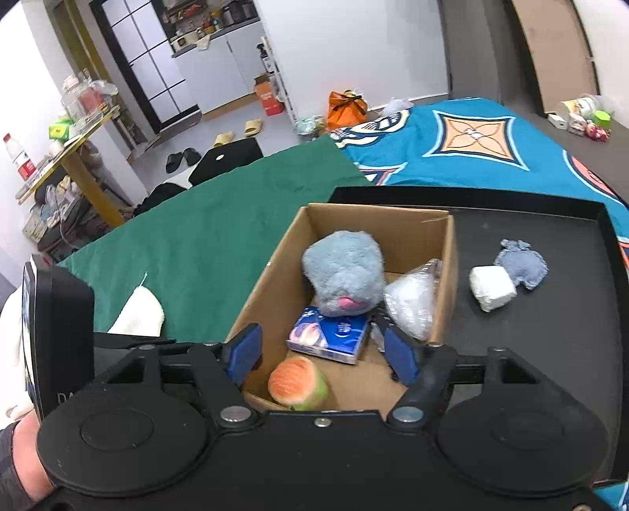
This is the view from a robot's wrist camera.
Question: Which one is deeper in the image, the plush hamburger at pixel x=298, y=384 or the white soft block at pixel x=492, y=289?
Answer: white soft block

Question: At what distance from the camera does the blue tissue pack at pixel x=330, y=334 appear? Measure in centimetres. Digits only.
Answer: 26.9

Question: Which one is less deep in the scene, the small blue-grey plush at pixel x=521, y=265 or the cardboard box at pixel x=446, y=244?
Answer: cardboard box

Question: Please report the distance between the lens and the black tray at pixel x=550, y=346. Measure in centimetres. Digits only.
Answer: 21.8

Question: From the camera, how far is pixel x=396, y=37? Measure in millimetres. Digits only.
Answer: 1168

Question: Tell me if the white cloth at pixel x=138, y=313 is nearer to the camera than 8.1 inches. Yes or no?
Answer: No.

